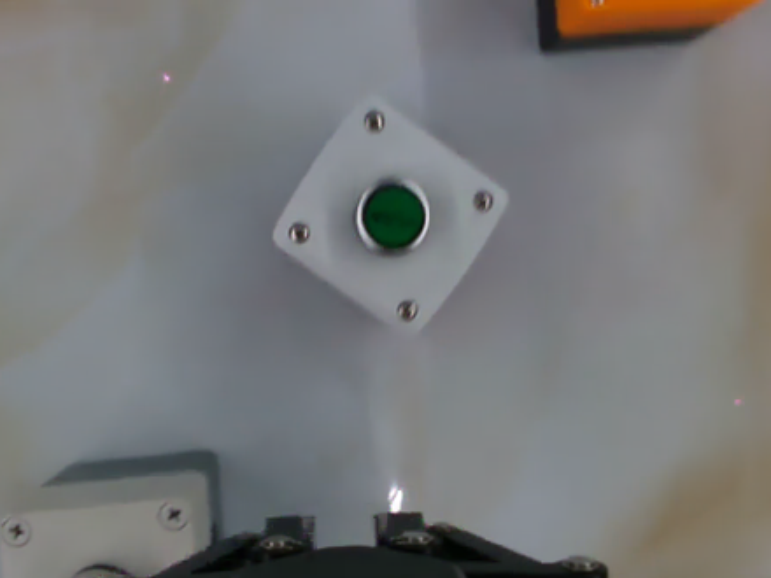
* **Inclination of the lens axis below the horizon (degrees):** 85 degrees
